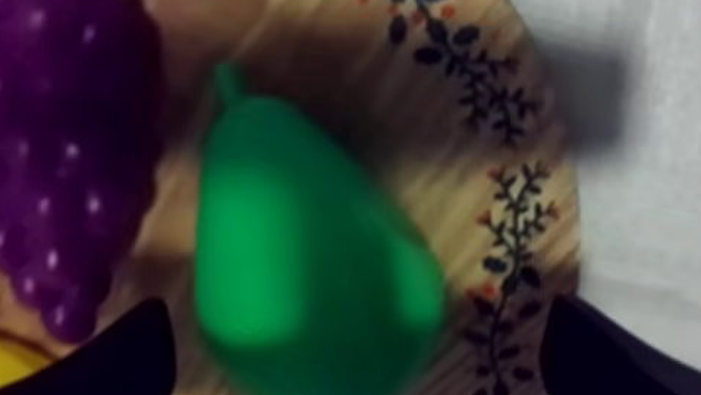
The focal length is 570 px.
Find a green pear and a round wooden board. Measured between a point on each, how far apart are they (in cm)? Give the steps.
Green pear: pixel (308, 278), depth ≈ 12.2 cm
Round wooden board: pixel (294, 12), depth ≈ 15.9 cm
Difference in the image plane ≈ 7.2 cm
Depth difference = 15.9 − 12.2 = 3.7 cm
Total distance = √(difference in the image plane² + depth difference²) = √(7.2² + 3.7²) = 8.1 cm
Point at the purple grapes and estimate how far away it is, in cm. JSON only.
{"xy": [50, 144], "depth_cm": 12.8}
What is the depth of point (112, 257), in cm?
15.9
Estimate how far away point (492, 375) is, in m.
0.182
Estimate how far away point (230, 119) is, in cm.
13.7
